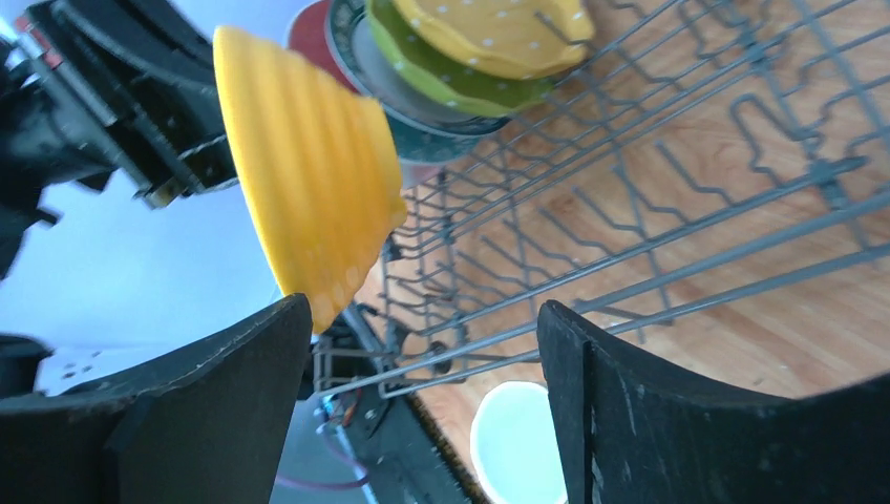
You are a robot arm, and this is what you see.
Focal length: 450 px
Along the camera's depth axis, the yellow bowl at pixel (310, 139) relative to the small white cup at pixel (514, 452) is closer.
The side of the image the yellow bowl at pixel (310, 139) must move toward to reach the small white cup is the right.
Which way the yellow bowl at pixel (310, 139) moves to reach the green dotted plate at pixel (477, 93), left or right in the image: right.
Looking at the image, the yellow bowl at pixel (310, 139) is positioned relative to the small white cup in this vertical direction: up.
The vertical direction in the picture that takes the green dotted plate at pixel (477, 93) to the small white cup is down.
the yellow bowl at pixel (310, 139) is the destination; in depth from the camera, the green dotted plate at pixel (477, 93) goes closer
